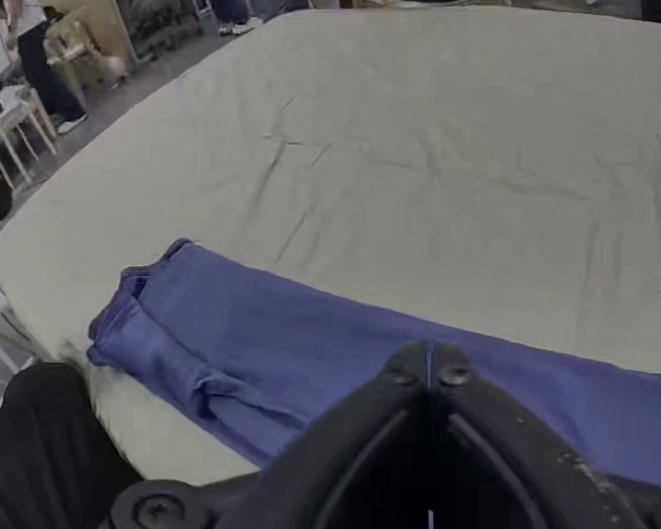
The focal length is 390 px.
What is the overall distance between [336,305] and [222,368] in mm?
124

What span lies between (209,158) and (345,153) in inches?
9.33

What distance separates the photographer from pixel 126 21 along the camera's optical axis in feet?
9.263

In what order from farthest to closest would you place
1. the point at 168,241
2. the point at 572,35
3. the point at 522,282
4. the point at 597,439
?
1. the point at 572,35
2. the point at 168,241
3. the point at 522,282
4. the point at 597,439

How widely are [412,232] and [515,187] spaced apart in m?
0.132

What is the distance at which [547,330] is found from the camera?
0.974 feet

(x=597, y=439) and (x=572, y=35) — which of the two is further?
(x=572, y=35)

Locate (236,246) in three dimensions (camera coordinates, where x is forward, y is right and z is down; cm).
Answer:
(47.3, -11.3, -1.9)

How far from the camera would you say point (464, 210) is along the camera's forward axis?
40.6 cm

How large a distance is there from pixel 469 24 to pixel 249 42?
61.6 cm

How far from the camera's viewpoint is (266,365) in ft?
1.185

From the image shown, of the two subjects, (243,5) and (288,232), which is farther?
(243,5)

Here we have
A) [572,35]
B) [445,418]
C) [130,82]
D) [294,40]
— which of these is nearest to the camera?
[445,418]

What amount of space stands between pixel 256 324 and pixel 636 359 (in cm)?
34.4

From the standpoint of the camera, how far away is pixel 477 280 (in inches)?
13.79

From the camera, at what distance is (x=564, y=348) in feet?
0.926

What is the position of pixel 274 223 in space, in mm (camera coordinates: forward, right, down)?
(477, -68, -47)

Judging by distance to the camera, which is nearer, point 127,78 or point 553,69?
point 553,69

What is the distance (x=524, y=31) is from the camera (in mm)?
672

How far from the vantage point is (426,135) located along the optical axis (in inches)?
20.03

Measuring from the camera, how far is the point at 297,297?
1.309 feet

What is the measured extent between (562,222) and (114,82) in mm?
3509

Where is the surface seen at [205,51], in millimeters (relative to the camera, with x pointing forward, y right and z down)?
(2735, -1071, -1574)
